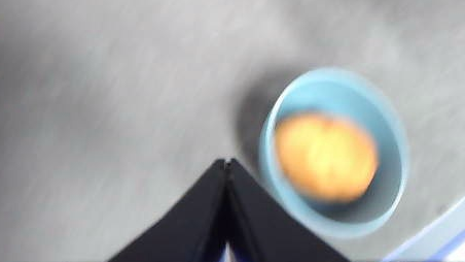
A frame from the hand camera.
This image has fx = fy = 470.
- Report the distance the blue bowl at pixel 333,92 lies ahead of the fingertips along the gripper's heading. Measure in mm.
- 255 mm.
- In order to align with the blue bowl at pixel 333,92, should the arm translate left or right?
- Right.
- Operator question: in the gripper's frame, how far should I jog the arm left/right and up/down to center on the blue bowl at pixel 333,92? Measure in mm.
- 89 mm to the right / 74 mm down.
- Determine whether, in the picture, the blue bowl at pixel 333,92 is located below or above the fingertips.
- Above.
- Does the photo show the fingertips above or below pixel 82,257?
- Above.
